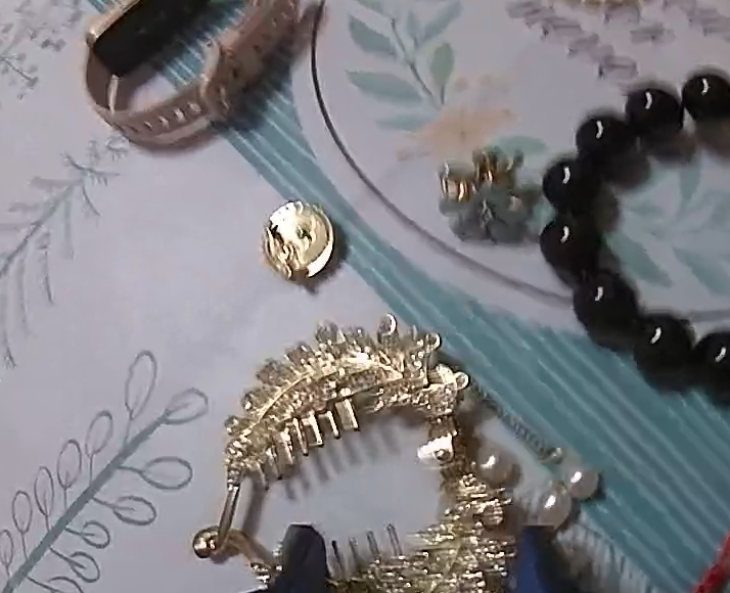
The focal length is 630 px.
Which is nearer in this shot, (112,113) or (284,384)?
(284,384)

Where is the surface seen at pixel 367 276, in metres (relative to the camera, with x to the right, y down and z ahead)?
(0.001, -0.005, 0.158)

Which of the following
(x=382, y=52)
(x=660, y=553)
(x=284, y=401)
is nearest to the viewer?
(x=660, y=553)

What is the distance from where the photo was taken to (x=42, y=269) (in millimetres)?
186

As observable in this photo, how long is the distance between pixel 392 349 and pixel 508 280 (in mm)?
33

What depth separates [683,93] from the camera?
145mm

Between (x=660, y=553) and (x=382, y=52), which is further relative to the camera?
(x=382, y=52)

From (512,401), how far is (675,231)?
0.06 m

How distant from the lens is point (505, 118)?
0.16m

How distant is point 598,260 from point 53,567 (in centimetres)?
17.1

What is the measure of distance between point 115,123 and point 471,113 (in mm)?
109

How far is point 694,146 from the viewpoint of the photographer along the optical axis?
15.0 centimetres

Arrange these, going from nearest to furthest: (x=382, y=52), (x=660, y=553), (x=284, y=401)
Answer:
(x=660, y=553), (x=284, y=401), (x=382, y=52)

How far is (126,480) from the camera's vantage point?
15.7cm

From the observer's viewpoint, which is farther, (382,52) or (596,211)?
(382,52)

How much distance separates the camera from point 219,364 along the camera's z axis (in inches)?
6.31

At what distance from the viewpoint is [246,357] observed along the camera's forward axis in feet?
0.52

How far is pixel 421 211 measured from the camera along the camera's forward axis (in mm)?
161

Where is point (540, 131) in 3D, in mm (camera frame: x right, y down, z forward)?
(46, -45, 161)

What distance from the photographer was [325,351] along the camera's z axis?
152 mm

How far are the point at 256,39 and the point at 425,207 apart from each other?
0.247ft

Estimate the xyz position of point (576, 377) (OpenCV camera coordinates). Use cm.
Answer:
(4.9, 1.8, 13.9)

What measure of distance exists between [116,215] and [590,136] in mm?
138
